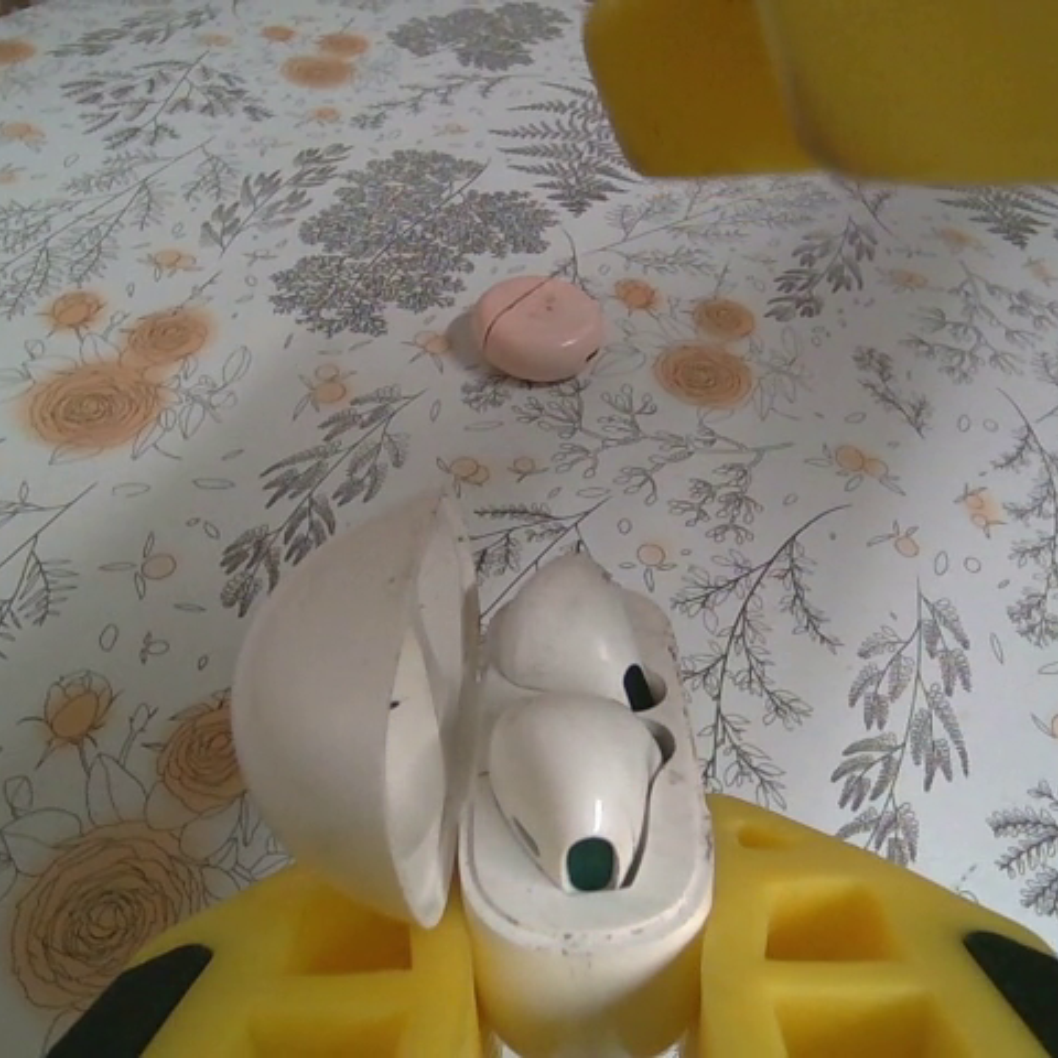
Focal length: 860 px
Before I do anything, I need to know how wide the small closed pink rounded puck at <536, 329> is. Roughly is fine.
5 cm
Between the small closed pink rounded puck at <536, 329> and the floral-printed table at <959, 554>, how far is it? Roughly is fine.
17 cm
how far away is the floral-printed table at <959, 554> from the camera in this shot
Roughly is fine.
29 cm
What's the range from the camera to the small closed pink rounded puck at <536, 329>? Roughly is fine.
31 cm
